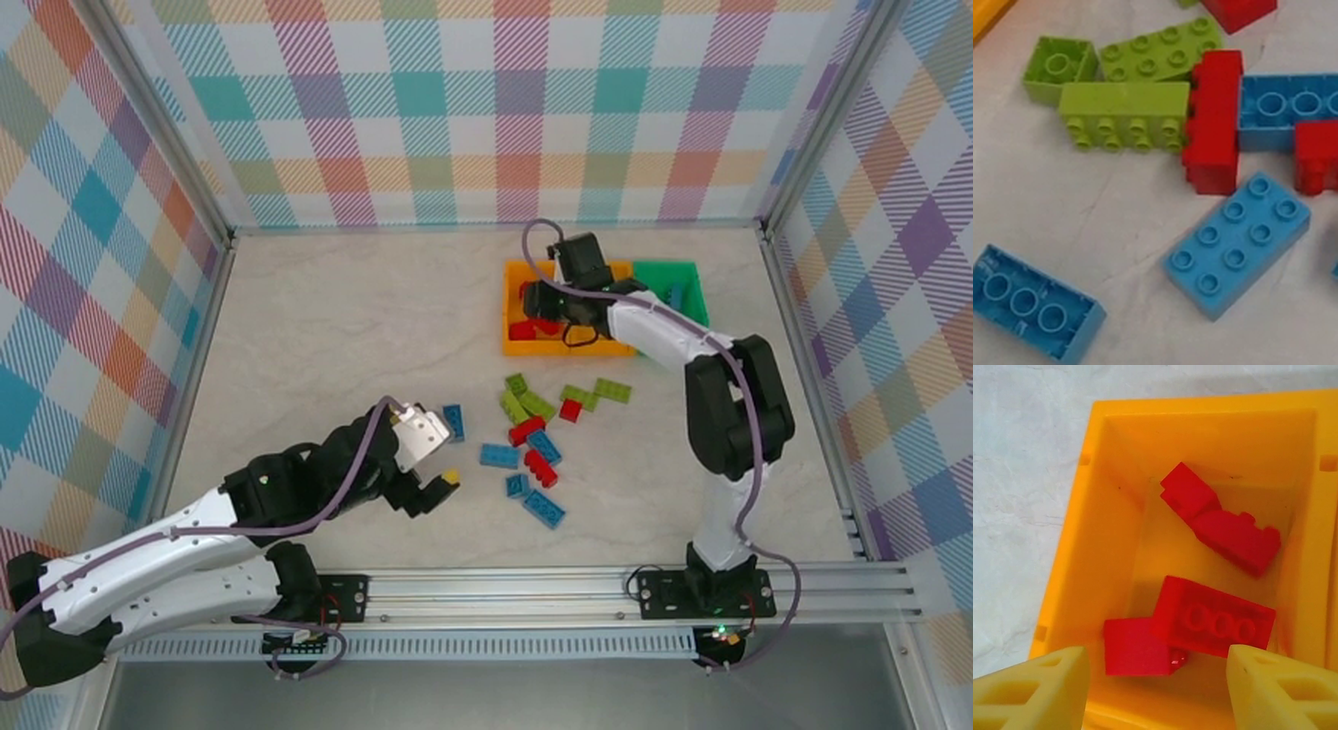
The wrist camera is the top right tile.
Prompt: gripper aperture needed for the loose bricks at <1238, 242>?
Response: Approx. 0.035 m.

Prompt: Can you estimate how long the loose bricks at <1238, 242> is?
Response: Approx. 0.066 m.

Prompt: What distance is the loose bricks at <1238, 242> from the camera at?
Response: Approx. 0.280 m.

